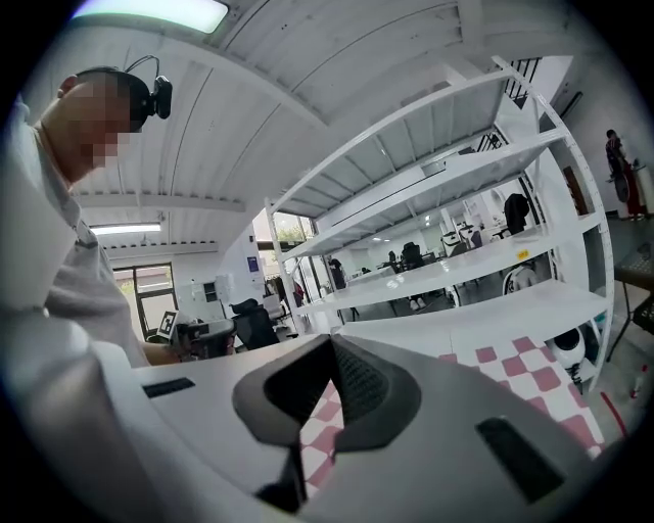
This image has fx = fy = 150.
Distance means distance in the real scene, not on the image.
The point at (363, 301) and the point at (460, 216) sit about 6.05 meters from each other.
As the crow flies, the point at (209, 236) to the point at (215, 315) is 1.83 meters.
The difference in camera distance, the point at (460, 216) minus the point at (215, 315), is 1.64 meters.
As far as I can tell, the point at (223, 183) is 1.84 meters from the camera.
Looking through the camera, the point at (209, 236) is about 3.13 meters away.
As far as I can tell, the point at (234, 257) is 3.89 meters from the camera.
The distance between the lens and the point at (450, 269) is 0.63 meters.
The camera depth at the point at (363, 301) is 0.79 meters.
